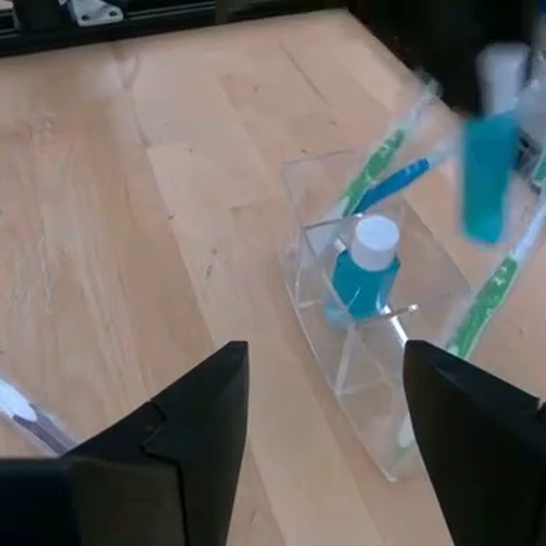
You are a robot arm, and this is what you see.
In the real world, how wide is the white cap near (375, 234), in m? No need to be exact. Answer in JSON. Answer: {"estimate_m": 0.02}
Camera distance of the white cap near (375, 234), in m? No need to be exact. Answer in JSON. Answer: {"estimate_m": 0.27}
